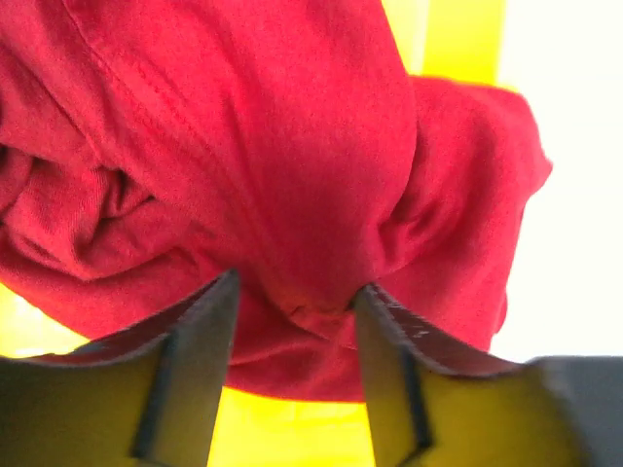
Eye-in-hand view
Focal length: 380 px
Looking through the camera, pixel <320, 19> is about 0.11 m away.
The estimated distance from pixel <568, 89> to pixel <284, 395> is 0.24 m.
From the lens, pixel <348, 238> is about 0.13 m away.
